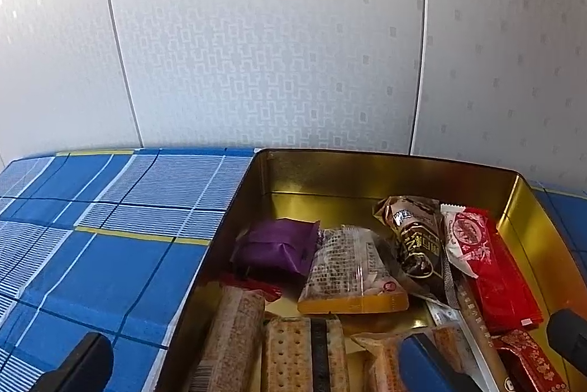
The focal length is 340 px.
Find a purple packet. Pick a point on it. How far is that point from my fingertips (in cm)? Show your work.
Where the fingertips would meet: at (254, 322), depth ≈ 13.1 cm
Purple packet: at (284, 243), depth ≈ 24.6 cm
Ahead = object depth − fingertip depth = 24.6 − 13.1 = 11.5 cm
Right of the fingertips ≈ 2.1 cm
Down from the fingertips ≈ -2.7 cm
Distance = √(ahead² + right² + down²) = √(11.5² + 2.1² + (-2.7)²) = 12.0 cm
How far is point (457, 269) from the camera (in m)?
0.243
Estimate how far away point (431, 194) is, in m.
0.312
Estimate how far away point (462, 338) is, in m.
0.194
